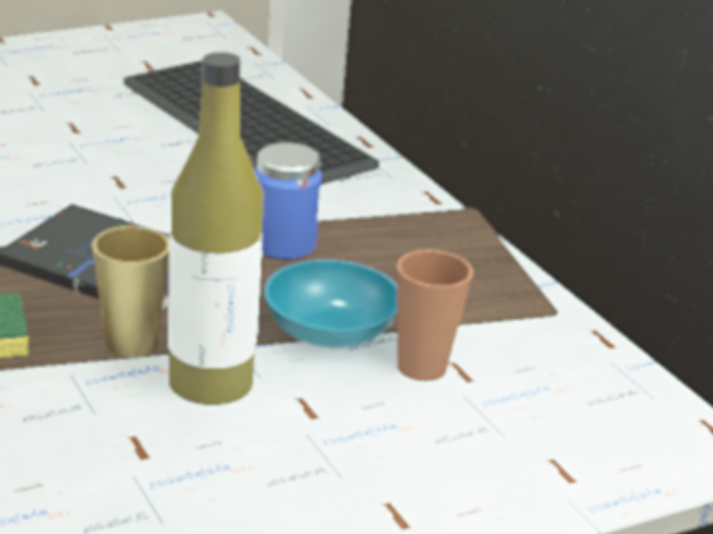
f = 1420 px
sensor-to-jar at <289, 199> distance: 141 centimetres.
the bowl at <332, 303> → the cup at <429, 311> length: 16 centimetres.
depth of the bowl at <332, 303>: 137 centimetres.
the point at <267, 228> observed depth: 143 centimetres.
